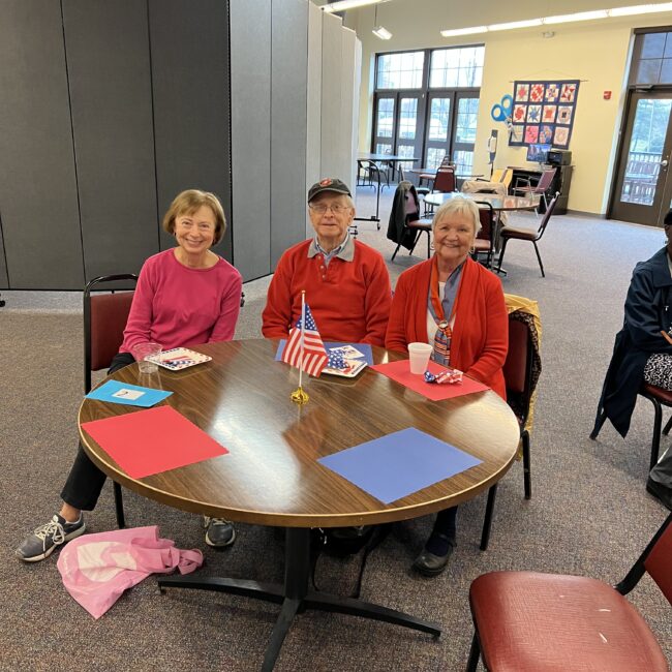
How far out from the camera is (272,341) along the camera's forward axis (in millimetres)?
2131

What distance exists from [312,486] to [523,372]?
52.4 inches

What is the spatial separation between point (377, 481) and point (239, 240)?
4.44 meters

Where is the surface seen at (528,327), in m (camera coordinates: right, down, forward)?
(0.76, -0.03, 2.25)

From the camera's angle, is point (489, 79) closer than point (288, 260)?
No

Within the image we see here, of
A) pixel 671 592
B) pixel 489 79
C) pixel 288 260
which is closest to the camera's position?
pixel 671 592

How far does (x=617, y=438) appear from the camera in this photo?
3018mm

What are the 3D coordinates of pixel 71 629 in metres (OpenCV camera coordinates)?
(-0.80, 0.88, 1.73)

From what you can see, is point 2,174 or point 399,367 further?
point 2,174

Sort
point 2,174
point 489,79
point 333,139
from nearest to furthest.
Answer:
1. point 2,174
2. point 333,139
3. point 489,79

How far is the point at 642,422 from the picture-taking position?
322 cm

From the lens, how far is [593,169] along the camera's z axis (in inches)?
416

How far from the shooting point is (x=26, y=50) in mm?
4520

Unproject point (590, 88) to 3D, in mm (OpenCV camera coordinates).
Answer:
(4577, -4447, 10312)

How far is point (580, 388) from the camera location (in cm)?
363

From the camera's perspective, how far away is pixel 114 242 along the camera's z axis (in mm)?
5082

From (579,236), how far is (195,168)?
635 cm

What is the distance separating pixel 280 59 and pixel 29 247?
9.50ft

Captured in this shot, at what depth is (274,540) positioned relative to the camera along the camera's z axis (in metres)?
2.16

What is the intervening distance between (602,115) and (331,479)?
1106 centimetres

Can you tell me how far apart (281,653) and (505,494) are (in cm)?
123

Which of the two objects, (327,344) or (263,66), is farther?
(263,66)

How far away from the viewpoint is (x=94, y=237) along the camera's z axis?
503 centimetres
